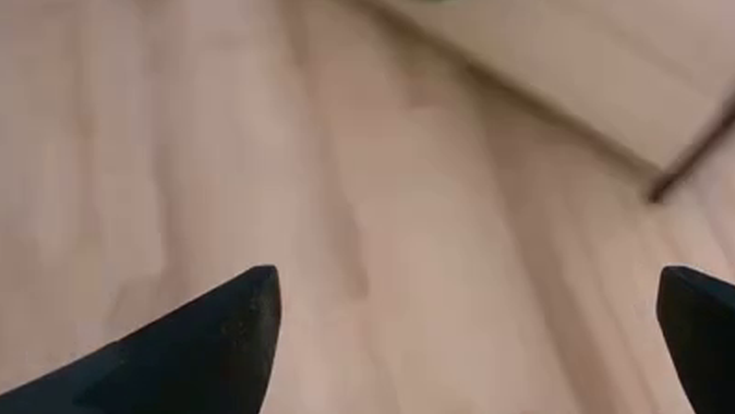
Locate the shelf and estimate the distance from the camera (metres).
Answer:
(577,6), 0.454 metres

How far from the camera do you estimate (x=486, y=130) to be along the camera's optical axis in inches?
18.60

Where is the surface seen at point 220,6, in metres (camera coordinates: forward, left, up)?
(0.542, 0.129, 0.179)

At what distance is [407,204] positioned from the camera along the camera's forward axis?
1.501 ft

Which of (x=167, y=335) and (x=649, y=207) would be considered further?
(x=649, y=207)

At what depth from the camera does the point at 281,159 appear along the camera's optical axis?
48.2 cm

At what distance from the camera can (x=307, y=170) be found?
47.6cm

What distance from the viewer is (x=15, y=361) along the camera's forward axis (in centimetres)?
44.6

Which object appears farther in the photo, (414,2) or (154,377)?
(414,2)

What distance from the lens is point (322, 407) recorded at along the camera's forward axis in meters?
0.413

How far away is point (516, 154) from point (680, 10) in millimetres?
172

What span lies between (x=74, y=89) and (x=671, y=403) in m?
0.522

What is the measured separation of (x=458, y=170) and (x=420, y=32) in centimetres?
13.4

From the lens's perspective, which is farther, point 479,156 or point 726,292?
point 479,156

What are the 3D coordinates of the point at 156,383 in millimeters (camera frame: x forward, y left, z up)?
(69, 23, -19)

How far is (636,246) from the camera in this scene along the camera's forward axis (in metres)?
0.428

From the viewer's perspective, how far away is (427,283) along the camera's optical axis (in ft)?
1.426

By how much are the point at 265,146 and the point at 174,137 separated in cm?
7.5
